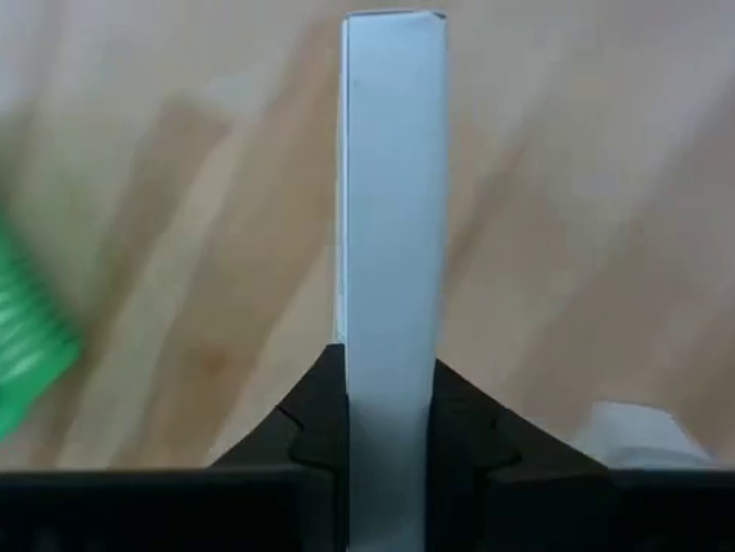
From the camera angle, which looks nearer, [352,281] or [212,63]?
[352,281]

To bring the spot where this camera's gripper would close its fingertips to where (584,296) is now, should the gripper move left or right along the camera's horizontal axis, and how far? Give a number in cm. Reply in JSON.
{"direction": "right", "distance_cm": 7.6}

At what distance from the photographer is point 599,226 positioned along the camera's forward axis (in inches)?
7.03

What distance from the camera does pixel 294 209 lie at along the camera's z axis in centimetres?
19.4

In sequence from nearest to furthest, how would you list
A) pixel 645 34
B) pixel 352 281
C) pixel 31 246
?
pixel 352 281 < pixel 645 34 < pixel 31 246

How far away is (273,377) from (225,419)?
0.033 metres

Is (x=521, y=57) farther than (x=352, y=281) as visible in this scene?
Yes

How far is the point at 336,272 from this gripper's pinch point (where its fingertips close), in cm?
8.7

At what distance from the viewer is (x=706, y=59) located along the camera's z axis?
0.162 meters

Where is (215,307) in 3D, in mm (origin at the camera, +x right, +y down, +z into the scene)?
(-66, 14, 209)

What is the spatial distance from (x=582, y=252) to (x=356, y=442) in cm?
13.3

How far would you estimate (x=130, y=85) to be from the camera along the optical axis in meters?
0.192

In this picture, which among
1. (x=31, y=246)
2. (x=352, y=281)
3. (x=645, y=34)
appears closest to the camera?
(x=352, y=281)

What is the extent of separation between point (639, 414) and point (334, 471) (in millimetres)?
167

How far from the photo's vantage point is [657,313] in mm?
183

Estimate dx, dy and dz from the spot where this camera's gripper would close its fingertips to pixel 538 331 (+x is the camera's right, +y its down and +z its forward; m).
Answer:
(0.062, 0.001, 0.081)

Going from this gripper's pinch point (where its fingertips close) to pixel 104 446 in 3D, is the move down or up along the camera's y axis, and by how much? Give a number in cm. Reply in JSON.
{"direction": "down", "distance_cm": 6.6}

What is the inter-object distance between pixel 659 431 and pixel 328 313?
0.125m

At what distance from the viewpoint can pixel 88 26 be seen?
0.620ft

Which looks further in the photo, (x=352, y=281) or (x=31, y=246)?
(x=31, y=246)

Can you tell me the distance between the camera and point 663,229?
0.576ft

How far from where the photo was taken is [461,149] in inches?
7.06

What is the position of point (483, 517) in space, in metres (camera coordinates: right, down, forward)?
(0.014, 0.030, 0.062)

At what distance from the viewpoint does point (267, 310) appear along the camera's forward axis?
0.206m

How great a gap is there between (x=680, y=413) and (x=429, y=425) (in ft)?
0.509

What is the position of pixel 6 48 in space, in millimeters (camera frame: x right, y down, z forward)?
(-151, -95, 195)
